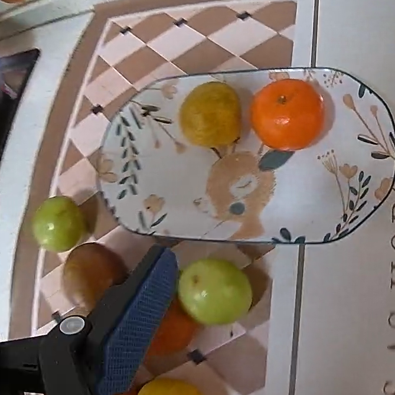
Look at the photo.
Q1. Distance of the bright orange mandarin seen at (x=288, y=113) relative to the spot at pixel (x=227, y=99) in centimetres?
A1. 5

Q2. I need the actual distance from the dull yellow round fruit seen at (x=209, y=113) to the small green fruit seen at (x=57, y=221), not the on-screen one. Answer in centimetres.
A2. 18

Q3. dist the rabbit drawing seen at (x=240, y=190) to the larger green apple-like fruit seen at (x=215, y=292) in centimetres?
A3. 10

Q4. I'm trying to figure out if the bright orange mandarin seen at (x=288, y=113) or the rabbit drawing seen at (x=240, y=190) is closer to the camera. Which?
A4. bright orange mandarin

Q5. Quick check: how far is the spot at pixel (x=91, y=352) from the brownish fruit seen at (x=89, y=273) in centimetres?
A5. 23

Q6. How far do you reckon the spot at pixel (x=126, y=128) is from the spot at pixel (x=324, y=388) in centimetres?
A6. 30

